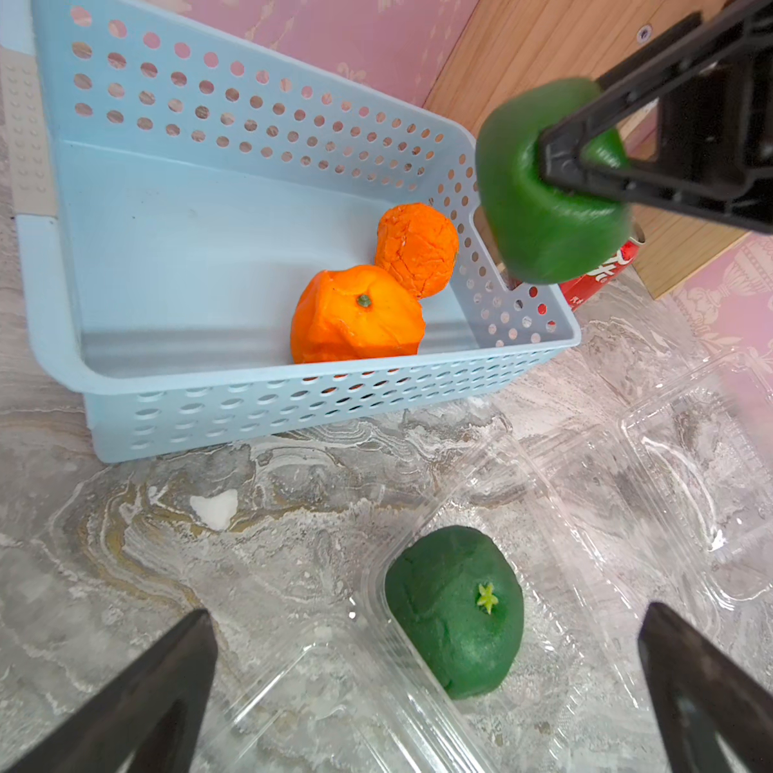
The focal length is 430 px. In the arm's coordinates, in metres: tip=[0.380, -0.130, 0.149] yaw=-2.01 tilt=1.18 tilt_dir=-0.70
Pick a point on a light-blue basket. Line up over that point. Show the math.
Light-blue basket: pixel (209, 170)
Where the gripper would land: (263, 672)
Error right in the picture ≈ -0.100 m
Error up in the picture ≈ 0.272 m
Picture right, in the arm's axes = (cos(yaw), sin(yaw)) = (cos(-2.01), sin(-2.01)) = (-0.425, -0.905)
Picture up, in the arm's axes = (-sin(yaw), cos(yaw)) = (0.905, -0.425)
Move = error right * picture right + error up * picture up = -0.100 * (-0.425, -0.905) + 0.272 * (0.905, -0.425) = (0.289, -0.025) m
Target = tip + move = (0.380, -0.130) + (0.289, -0.025) = (0.669, -0.155) m
Length of the move = sqrt(0.289^2 + (-0.025)^2) = 0.290 m
Lined up already (within 0.02 m)? 0.290 >= 0.02, so no
